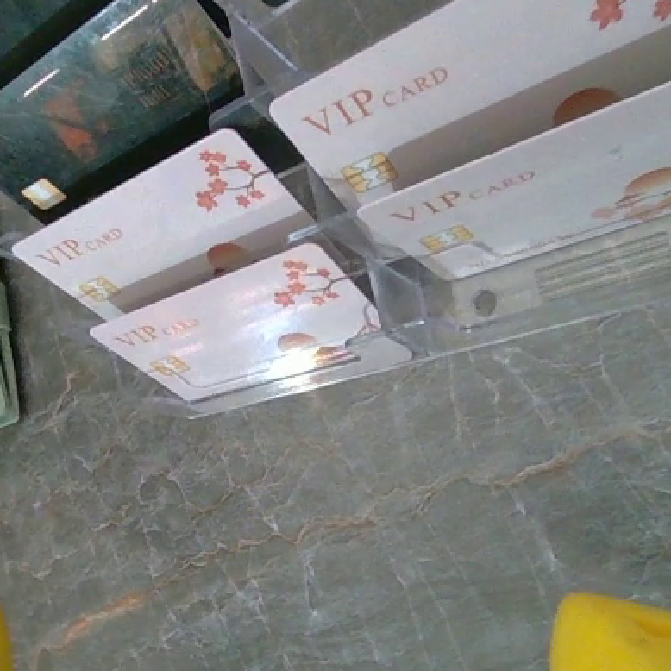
For the pale card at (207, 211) to end up horizontally centred in the image, which way sideways does it need to move?
right

Can you tell me whether the gripper should move up or down in the image to get away from the pale card?
down

